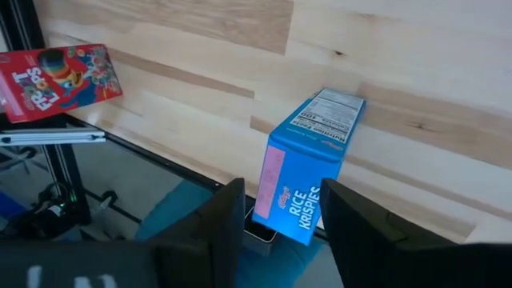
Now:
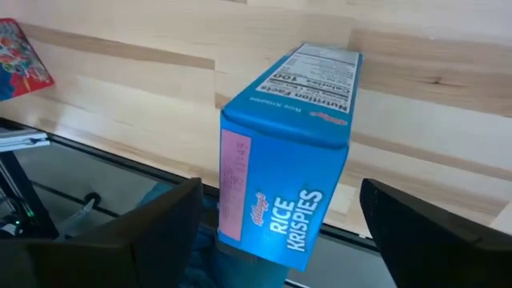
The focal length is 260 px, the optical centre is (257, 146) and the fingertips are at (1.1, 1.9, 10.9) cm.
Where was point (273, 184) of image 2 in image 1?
[295, 181]
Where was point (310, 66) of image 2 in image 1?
[325, 109]
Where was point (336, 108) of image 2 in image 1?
[338, 139]
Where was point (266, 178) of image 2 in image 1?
[291, 177]
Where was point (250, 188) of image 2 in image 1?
[280, 183]
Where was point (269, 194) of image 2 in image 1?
[291, 188]
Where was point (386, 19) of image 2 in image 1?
[386, 78]
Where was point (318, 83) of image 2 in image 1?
[329, 122]
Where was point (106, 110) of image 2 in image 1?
[158, 119]
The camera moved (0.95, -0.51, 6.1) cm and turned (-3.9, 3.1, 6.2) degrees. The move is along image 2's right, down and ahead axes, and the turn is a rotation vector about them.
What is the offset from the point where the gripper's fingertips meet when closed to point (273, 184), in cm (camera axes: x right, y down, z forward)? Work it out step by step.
Match in image 1: (295, 181)
Lens distortion: small
Without the rotation = (295, 181) rotated by (3.9, -3.1, -6.2) degrees = (283, 159)
Shift in y = 159 - 184 = -25 px
Pixels from centre = 159 - 146 = 13 px
Depth = (focal length × move down - pixels from centre × move ahead) / shift = (260 × (-0.51) - 13 × 6.1) / (-25) = (-132.6 - 79.3) / (-25) = -211.9 / (-25) = 8.5 cm
Right of the camera = (x - centre x) × depth / focal length = (273 - 257) × 8.5 / 260 = 0.5 cm
Down from the camera = (y - centre y) × depth / focal length = (184 - 146) × 8.5 / 260 = 1.2 cm
From the fingertips = (right, down, depth) - fingertips = (0.5, 1.2, 8.5) - (1.1, 1.9, 10.9) = (-0.6, -0.7, -2.4) cm
Would closing now pinch that exact spot? maybe
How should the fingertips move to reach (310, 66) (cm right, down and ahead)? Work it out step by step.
Match in image 1: (325, 109)
Lens distortion: small
Without the rotation = (325, 109) rotated by (3.9, -3.1, -6.2) degrees = (306, 85)
Shift in y = 85 - 66 = 19 px
Pixels from centre = 85 - 146 = -61 px
Depth = (focal length × move down - pixels from centre × move ahead) / shift = (260 × (-0.51) - (-61) × 6.1) / 19 = (-132.6 - (-372.1)) / 19 = 239.5 / 19 = 12.6 cm
Right of the camera = (x - centre x) × depth / focal length = (310 - 257) × 12.6 / 260 = 2.6 cm
Down from the camera = (y - centre y) × depth / focal length = (66 - 146) × 12.6 / 260 = -3.9 cm
From the fingertips = (right, down, depth) - fingertips = (2.6, -3.9, 12.6) - (1.1, 1.9, 10.9) = (1.5, -5.8, 1.7) cm
Would closing now pinch that exact spot? no
